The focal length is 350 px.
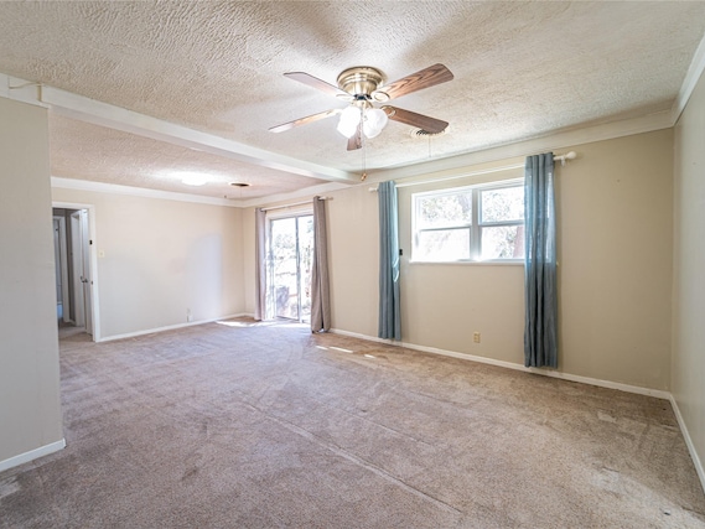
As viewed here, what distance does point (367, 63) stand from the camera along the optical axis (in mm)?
2002

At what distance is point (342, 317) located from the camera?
5.39m

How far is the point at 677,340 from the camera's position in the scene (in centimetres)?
270

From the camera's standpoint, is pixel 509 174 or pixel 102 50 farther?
pixel 509 174

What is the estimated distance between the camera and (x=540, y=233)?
11.1 ft

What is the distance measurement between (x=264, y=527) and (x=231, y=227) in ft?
19.8

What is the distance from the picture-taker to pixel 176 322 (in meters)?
6.08

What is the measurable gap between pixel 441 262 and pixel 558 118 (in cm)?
189

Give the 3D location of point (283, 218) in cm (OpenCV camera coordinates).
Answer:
(-132, -87, 659)

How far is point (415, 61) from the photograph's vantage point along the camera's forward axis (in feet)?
6.52

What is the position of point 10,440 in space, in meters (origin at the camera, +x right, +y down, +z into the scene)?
(-2.07, 1.07, 2.11)

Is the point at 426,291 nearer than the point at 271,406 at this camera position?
No

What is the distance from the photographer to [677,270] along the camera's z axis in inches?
108

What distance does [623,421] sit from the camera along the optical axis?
2.55 m

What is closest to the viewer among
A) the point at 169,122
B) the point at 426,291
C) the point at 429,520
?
the point at 429,520

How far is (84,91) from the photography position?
2301 millimetres

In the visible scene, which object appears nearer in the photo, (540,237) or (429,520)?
(429,520)

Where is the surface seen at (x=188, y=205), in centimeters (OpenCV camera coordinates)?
(-294, -107, 624)

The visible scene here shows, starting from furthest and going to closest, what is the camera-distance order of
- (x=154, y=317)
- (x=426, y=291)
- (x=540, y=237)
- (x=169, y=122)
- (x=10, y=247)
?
(x=154, y=317) → (x=426, y=291) → (x=540, y=237) → (x=169, y=122) → (x=10, y=247)

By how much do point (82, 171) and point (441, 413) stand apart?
16.4 feet

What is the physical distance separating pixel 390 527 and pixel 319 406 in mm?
1345

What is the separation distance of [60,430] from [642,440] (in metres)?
3.87

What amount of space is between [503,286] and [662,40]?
7.93ft
